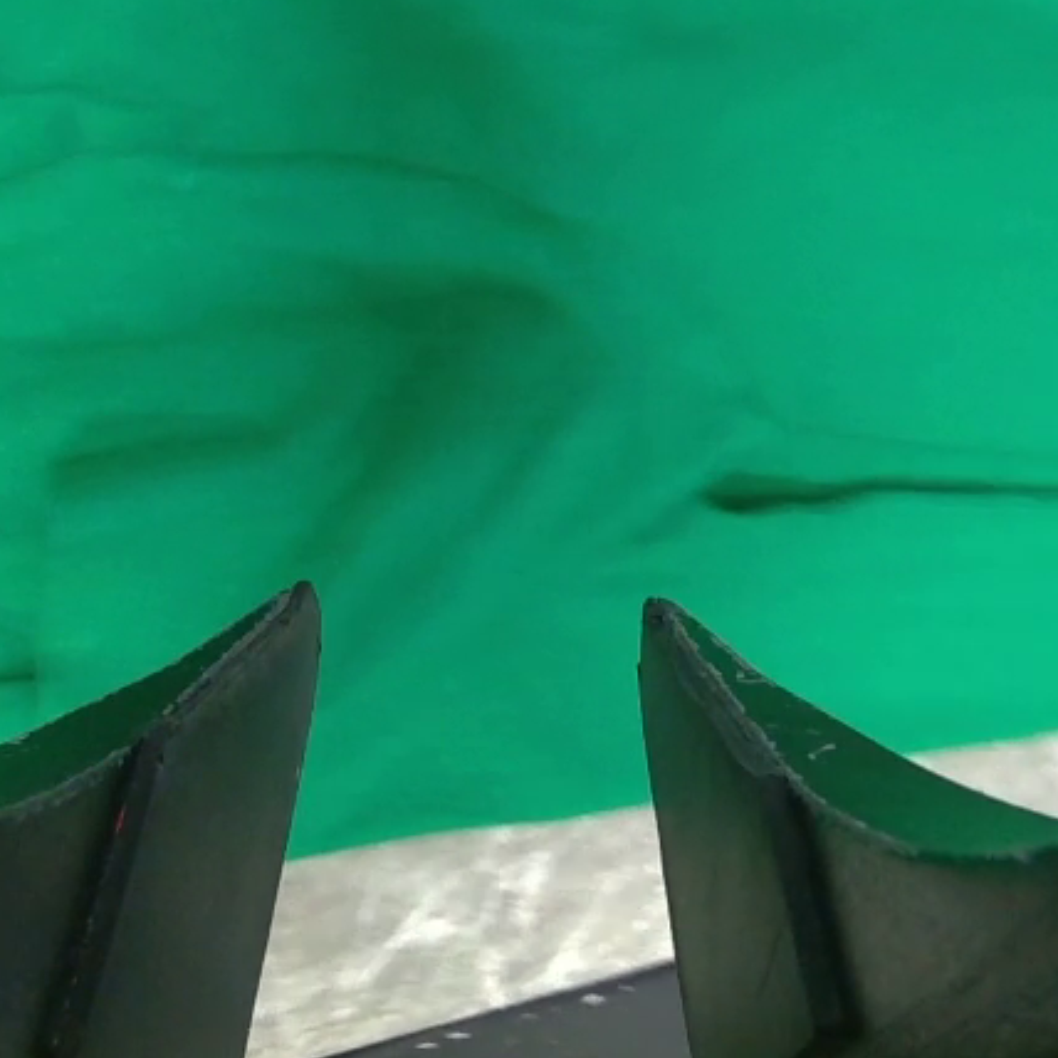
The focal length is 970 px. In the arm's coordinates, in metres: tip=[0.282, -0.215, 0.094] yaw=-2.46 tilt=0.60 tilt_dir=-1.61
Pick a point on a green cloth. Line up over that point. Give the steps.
Green cloth: at (500, 270)
Spot straight below the gripper: (348, 442)
Gap right in the picture ≈ 0.035 m
Gap up in the picture ≈ 0.035 m
Picture right, in the arm's axes = (cos(yaw), sin(yaw)) = (cos(-2.46), sin(-2.46)) = (-0.777, -0.630)
Picture up, in the arm's axes = (-sin(yaw), cos(yaw)) = (0.630, -0.777)
Move = gap right * picture right + gap up * picture up = 0.035 * (-0.777, -0.630) + 0.035 * (0.630, -0.777) = (-0.005, -0.049) m
Target = tip + move = (0.282, -0.215) + (-0.005, -0.049) = (0.277, -0.264) m
Length of the move = sqrt((-0.005)^2 + (-0.049)^2) = 0.049 m
Lined up before moving (within 0.02 m)? 0.049 >= 0.02, so no
